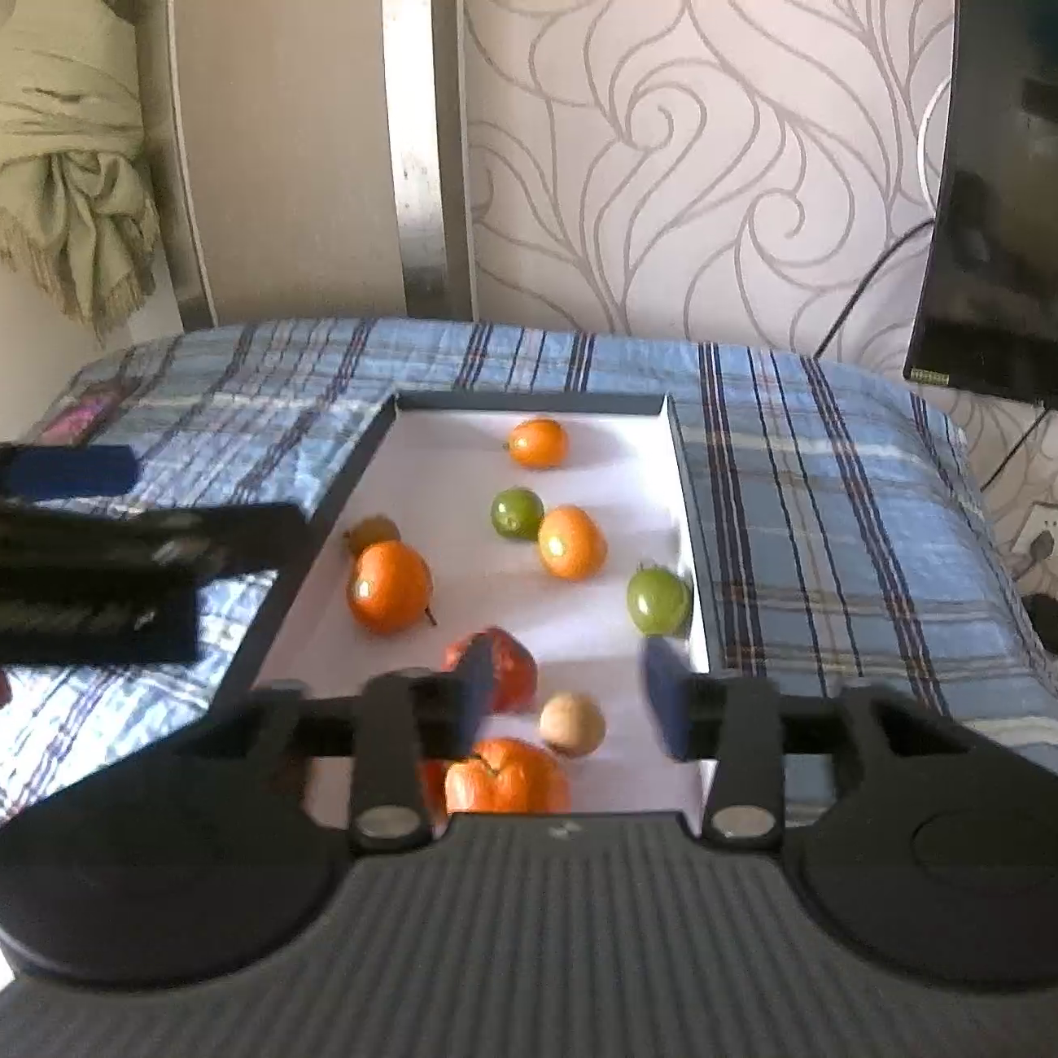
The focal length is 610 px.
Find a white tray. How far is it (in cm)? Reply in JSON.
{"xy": [434, 472], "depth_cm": 35.3}
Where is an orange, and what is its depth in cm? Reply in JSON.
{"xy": [574, 548], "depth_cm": 26.7}
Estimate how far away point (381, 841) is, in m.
0.053
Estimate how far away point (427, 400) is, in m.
0.365
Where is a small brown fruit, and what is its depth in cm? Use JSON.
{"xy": [574, 729], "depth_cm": 19.3}
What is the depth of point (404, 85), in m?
0.446
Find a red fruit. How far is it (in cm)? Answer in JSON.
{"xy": [515, 666], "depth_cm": 20.6}
